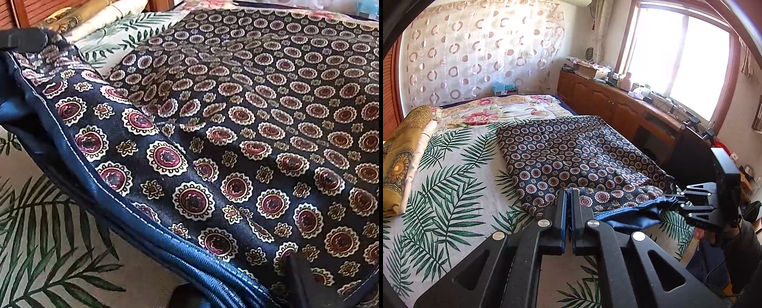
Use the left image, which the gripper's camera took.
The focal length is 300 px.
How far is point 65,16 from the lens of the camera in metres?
0.515

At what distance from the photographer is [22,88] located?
0.152 metres

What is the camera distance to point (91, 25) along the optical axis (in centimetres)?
51.1

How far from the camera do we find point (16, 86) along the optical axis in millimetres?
156

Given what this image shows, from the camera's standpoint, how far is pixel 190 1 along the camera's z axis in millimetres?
1465

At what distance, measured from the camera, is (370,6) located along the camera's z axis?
1.491 metres
